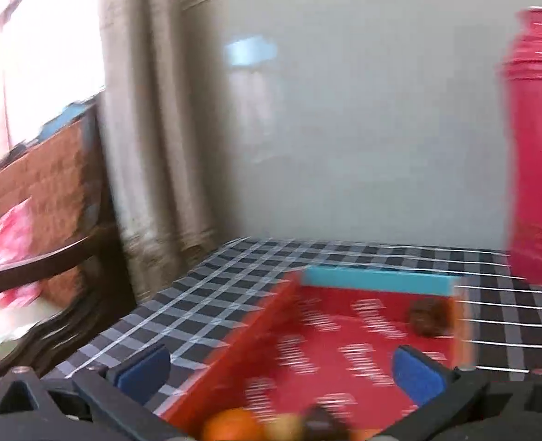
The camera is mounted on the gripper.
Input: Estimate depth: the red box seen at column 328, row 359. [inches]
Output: around 12 inches
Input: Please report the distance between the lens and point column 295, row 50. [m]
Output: around 0.58 metres
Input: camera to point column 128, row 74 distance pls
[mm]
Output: around 580 millimetres
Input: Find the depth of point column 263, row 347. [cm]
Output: around 29 centimetres
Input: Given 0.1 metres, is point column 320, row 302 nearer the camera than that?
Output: no
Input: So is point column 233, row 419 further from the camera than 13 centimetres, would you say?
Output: yes
